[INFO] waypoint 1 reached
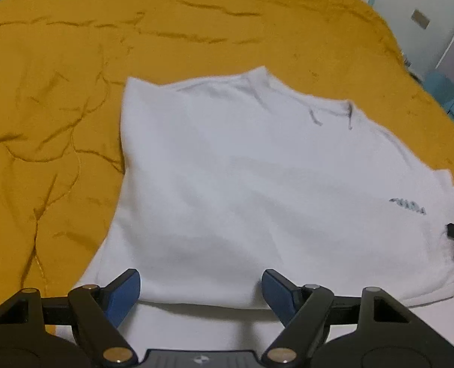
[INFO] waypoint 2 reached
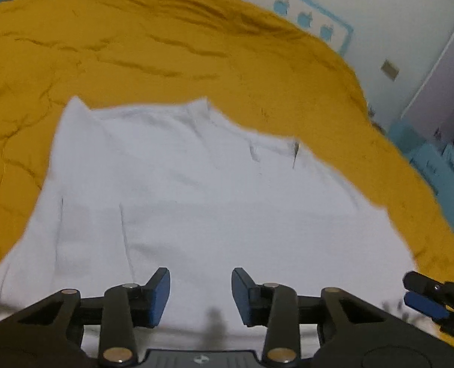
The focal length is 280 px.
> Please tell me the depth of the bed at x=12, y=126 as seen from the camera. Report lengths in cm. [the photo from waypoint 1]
The camera's distance to the bed at x=12, y=126 comes out to 21.1 cm.
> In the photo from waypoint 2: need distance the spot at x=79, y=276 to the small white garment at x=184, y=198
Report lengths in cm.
Taking depth into account, the spot at x=79, y=276 and the small white garment at x=184, y=198 are 12.3 cm apart.
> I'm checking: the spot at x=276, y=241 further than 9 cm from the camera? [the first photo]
Yes
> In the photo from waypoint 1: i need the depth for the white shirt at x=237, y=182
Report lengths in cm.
The depth of the white shirt at x=237, y=182 is 23.5 cm.
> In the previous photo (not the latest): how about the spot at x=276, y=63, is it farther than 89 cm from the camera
No
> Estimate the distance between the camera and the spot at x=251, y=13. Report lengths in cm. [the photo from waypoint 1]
The spot at x=251, y=13 is at a depth of 73.9 cm.
